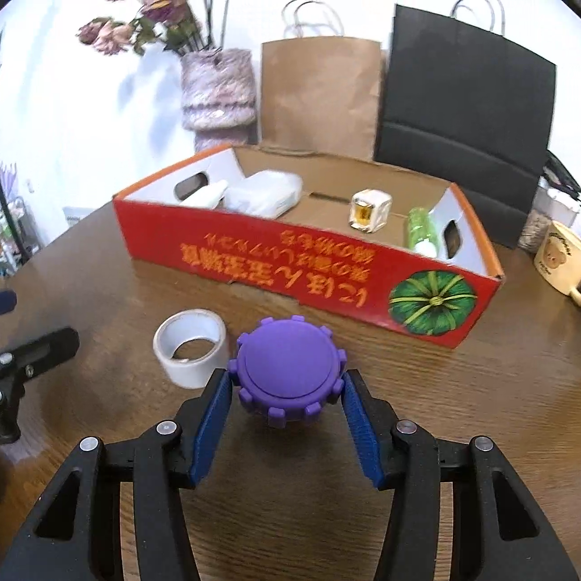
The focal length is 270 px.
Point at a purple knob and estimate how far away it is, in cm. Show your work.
Pixel: (290, 371)
Edge pixels: (241, 402), (332, 336)
Apparent size = sqrt((332 - 241)^2 + (402 - 336)^2) = 112 px
Physical size: about 5.0 cm
Distance = focal length * physical size / apparent size = 270 * 5.0 / 112 = 12.1 cm
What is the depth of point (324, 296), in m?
0.19
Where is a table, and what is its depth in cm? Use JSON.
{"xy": [335, 513], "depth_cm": 10.4}
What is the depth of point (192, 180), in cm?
30.1
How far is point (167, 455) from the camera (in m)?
0.06
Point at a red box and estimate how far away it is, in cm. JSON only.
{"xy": [303, 267], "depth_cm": 18.3}
